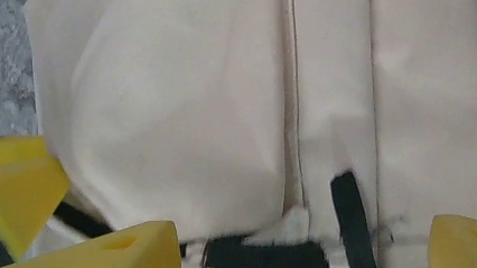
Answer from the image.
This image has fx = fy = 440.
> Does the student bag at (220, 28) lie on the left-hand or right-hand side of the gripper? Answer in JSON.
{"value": "left"}
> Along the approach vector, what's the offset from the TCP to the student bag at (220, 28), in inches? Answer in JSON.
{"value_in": 4.1}
